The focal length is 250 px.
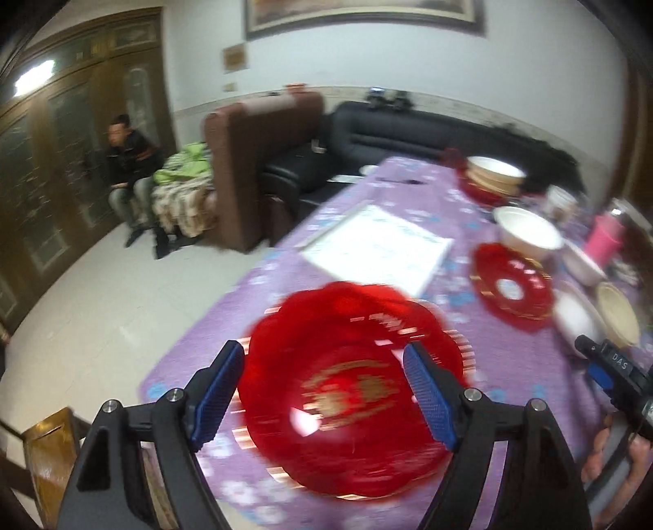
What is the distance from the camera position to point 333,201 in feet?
1.707

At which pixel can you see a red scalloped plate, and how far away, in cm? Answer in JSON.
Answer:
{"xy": [346, 387], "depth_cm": 23.2}

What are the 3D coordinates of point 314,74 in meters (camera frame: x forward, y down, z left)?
(1.496, -1.567, 0.076)

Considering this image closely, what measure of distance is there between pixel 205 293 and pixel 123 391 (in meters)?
0.764

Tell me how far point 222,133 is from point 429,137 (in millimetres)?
1185

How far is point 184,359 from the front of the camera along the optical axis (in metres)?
0.257

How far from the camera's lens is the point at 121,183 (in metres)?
1.462

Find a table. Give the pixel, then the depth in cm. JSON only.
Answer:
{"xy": [286, 261], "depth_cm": 38.1}

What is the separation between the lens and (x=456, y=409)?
0.064 m

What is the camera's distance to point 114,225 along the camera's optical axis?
2.020 meters

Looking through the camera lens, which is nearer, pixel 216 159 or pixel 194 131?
pixel 216 159

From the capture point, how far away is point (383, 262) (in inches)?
14.89

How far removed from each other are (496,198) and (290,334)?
0.560 meters

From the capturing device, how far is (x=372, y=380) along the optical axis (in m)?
0.237

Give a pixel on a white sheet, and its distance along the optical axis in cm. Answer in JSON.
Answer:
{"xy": [379, 246], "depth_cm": 40.5}

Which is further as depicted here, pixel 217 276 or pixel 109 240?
pixel 109 240

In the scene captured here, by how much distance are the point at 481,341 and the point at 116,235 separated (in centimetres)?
292.6

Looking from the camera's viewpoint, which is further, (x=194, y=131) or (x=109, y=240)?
(x=194, y=131)

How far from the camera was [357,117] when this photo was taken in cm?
141.1

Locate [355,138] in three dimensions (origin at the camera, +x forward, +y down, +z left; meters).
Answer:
(1.472, -0.910, -0.210)
